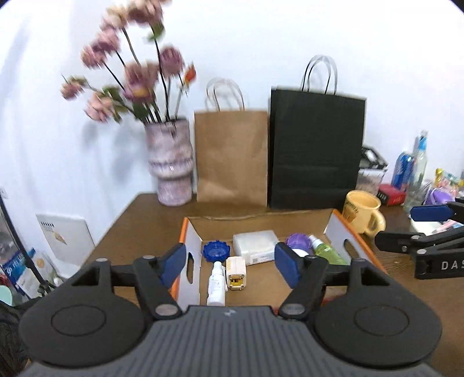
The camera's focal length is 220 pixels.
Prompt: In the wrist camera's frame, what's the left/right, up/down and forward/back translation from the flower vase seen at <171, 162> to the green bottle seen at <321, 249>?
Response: 34 cm to the right / 19 cm down / 15 cm back

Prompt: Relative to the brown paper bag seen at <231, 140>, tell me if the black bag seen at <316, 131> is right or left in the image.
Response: Right

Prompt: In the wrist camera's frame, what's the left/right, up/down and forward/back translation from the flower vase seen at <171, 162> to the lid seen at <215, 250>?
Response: 13 cm to the right / 19 cm down / 14 cm back

